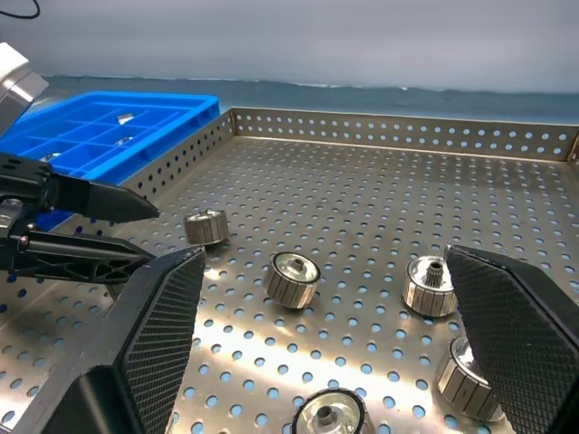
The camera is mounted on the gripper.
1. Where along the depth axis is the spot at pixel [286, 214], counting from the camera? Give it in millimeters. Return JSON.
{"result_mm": 347}
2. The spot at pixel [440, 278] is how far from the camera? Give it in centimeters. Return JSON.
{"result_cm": 23.2}
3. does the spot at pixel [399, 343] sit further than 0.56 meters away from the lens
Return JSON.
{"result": false}
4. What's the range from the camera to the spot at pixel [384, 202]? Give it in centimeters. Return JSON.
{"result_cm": 35.2}
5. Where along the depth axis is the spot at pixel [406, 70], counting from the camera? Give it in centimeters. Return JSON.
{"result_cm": 58.8}
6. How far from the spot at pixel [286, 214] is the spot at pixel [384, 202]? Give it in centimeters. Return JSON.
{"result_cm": 9.7}
